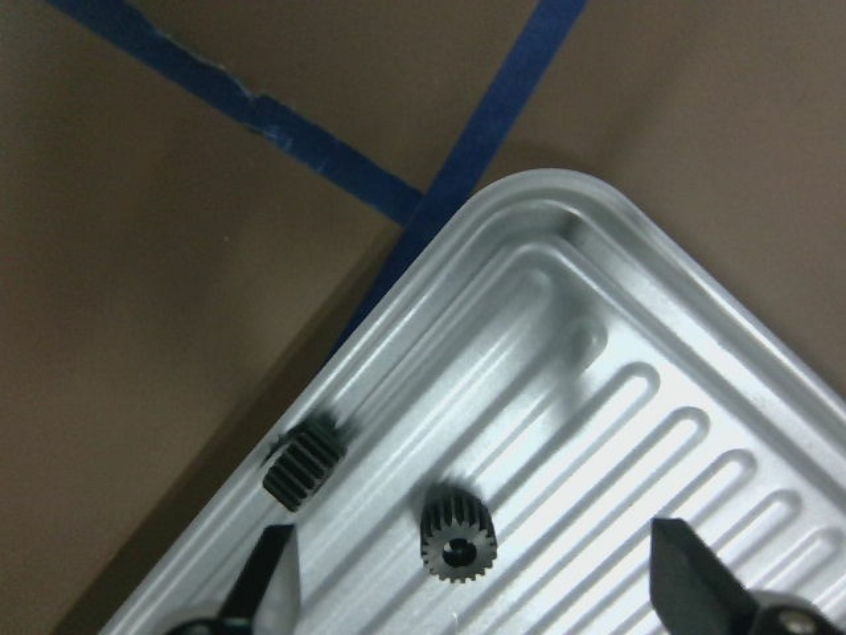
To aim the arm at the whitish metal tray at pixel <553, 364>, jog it 2.3 centimetres to the right and 4.3 centimetres up.
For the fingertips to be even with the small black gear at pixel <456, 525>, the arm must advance 0.8 centimetres.
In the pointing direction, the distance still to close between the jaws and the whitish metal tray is 1.4 centimetres.
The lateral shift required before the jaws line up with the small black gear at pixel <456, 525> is 0.3 centimetres to the left.
